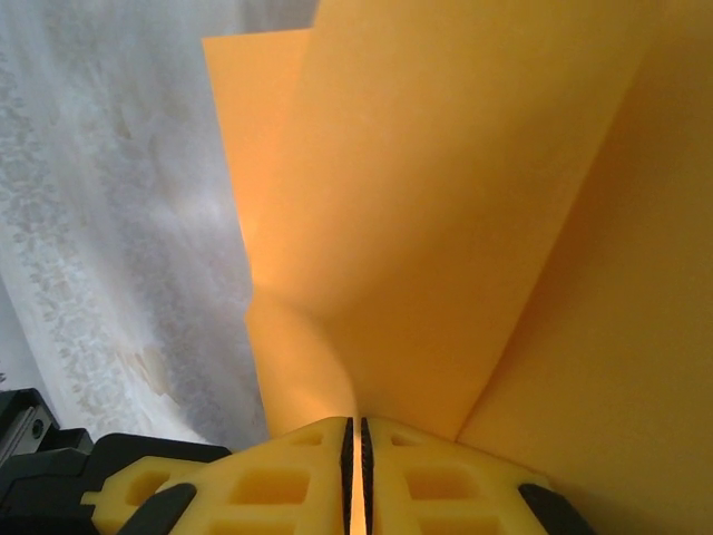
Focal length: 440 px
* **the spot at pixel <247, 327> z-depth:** 4.7in
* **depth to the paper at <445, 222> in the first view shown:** 2.5in
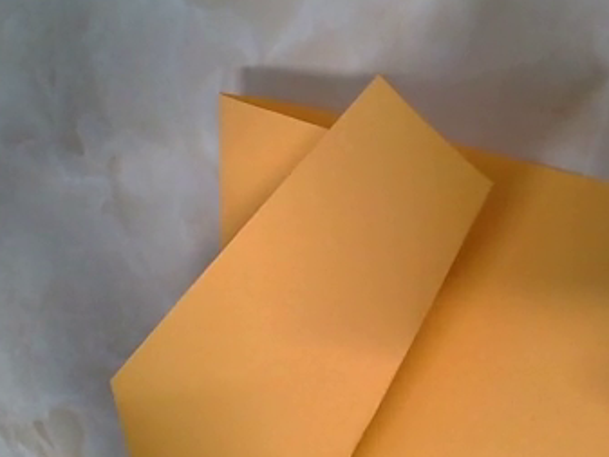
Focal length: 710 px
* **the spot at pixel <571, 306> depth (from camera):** 4.4in
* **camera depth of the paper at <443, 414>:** 5.2in
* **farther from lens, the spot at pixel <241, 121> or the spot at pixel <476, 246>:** the spot at pixel <241, 121>
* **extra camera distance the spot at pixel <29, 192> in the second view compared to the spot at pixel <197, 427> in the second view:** 3.6in
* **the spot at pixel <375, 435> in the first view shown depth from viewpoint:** 3.1in
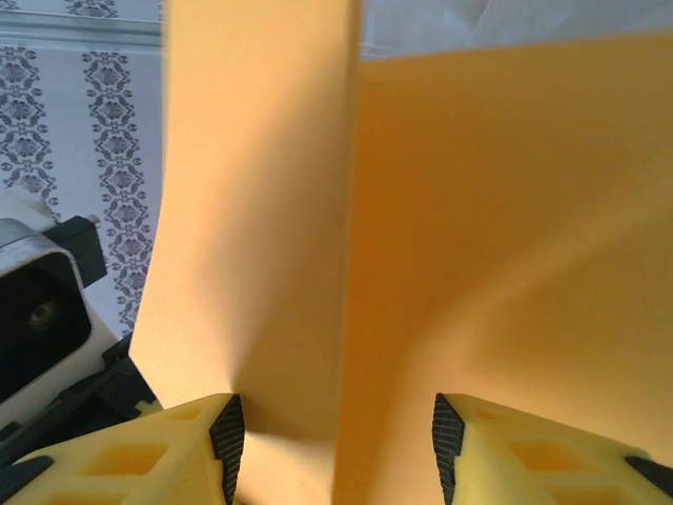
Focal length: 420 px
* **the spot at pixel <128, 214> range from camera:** 28.6in
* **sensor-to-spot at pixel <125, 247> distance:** 28.5in
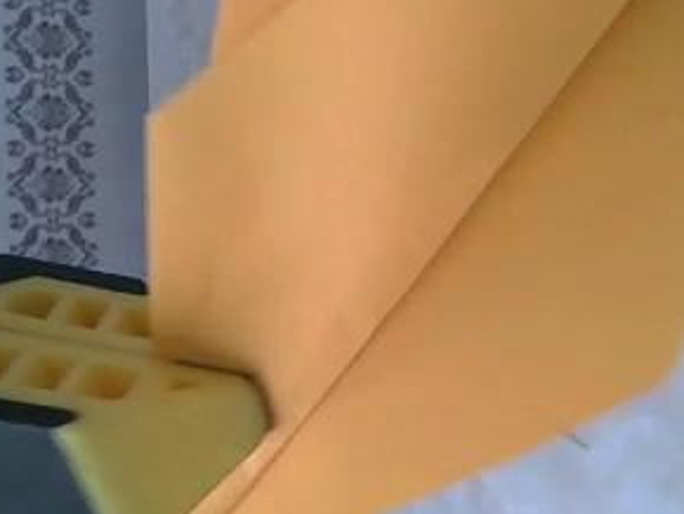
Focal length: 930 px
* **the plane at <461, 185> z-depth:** 6.4in
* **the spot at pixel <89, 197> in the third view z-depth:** 27.7in
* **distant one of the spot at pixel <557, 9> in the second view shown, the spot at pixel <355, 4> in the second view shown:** the spot at pixel <355, 4> in the second view shown
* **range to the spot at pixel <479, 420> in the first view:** 2.8in
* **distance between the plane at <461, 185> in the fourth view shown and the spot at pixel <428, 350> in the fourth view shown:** 1.5in
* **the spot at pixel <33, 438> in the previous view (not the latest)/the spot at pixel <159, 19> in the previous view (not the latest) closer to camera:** the spot at pixel <33, 438> in the previous view (not the latest)
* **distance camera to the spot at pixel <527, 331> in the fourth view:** 7.0in
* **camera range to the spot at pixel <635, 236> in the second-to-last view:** 4.7in
